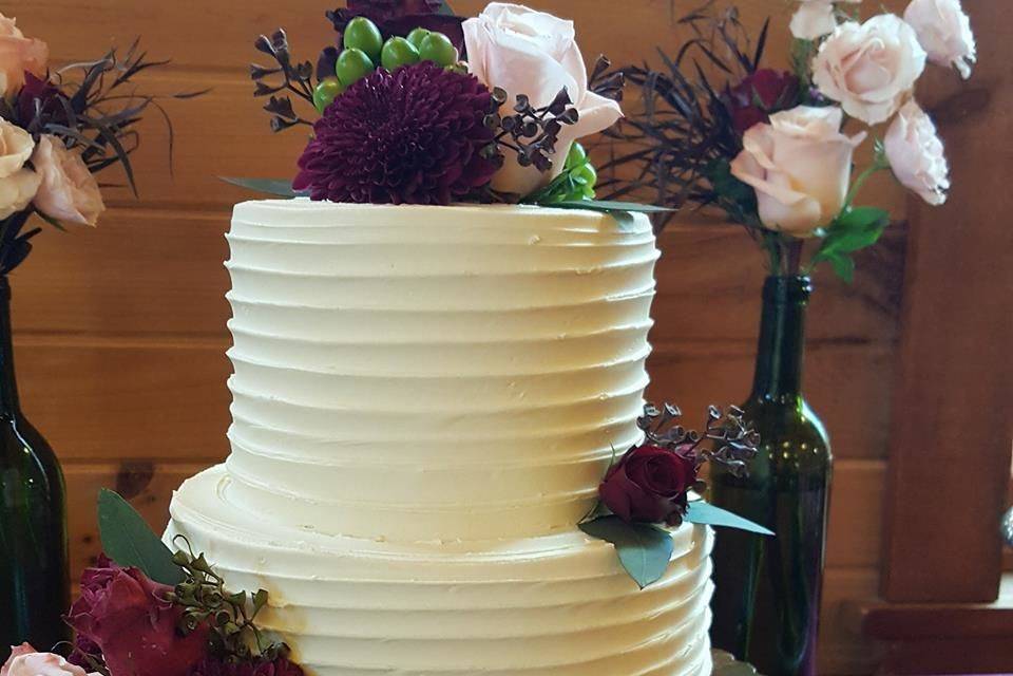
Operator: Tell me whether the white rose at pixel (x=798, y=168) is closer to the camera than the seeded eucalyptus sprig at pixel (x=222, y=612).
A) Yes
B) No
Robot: B
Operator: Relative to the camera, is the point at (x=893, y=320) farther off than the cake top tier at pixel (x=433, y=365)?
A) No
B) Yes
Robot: B
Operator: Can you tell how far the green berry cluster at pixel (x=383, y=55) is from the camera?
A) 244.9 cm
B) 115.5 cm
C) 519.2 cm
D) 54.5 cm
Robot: D
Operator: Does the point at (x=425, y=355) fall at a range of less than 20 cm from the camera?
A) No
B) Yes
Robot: A
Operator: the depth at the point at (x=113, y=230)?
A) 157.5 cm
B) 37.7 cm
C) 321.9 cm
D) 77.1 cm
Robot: D
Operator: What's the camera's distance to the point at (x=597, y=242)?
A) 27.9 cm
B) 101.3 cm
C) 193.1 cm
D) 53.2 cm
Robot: D
